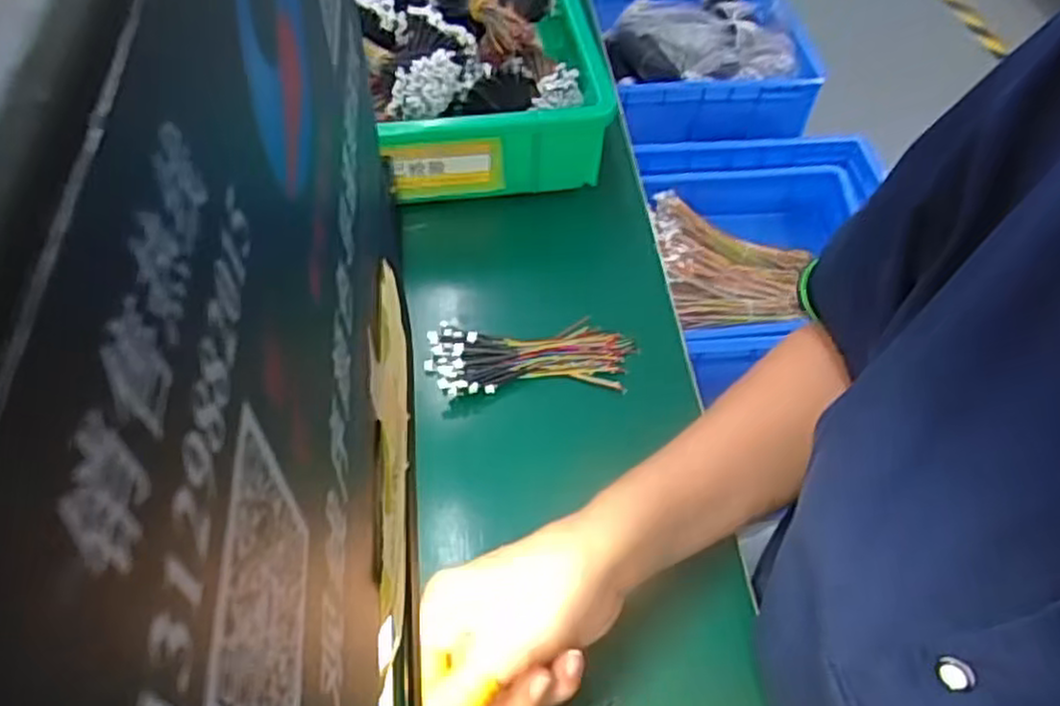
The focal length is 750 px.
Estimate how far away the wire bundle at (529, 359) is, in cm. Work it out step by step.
Endpoints: (424, 363), (627, 363)
Actual size ≈ 13.0 cm
Size in pixels = 627 − 424 = 203 px
Depth = focal length × actual size ÷ size in pixels = 750 × 13.0 ÷ 203 = 48.0 cm
